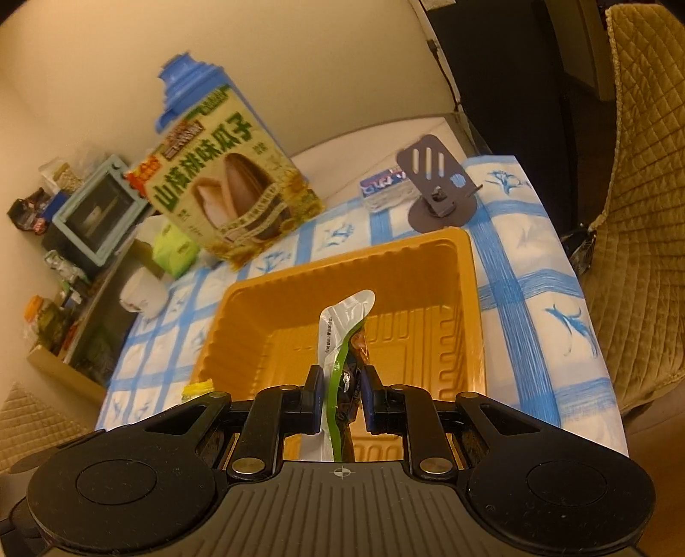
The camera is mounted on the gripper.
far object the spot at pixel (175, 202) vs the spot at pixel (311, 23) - The spot at pixel (311, 23)
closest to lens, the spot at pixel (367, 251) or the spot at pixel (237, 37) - The spot at pixel (367, 251)
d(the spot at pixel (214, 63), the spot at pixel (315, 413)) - 1171mm
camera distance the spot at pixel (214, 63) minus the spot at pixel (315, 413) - 716mm
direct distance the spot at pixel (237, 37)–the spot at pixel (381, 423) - 1142mm
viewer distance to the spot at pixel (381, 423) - 92mm
